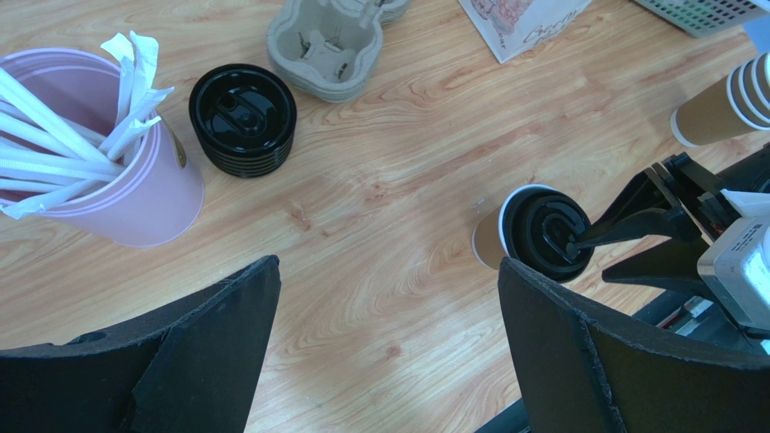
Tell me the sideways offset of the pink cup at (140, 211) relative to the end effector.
Something like 18.6 cm left.
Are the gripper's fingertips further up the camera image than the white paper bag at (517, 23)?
No.
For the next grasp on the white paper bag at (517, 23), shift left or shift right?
From what I can see, right.
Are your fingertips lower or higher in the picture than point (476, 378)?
In the picture, the fingertips appear higher than point (476, 378).
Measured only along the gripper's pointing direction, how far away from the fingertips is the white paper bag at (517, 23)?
Around 38.8 cm forward.
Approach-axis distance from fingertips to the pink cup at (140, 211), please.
10.7 cm in the pointing direction.
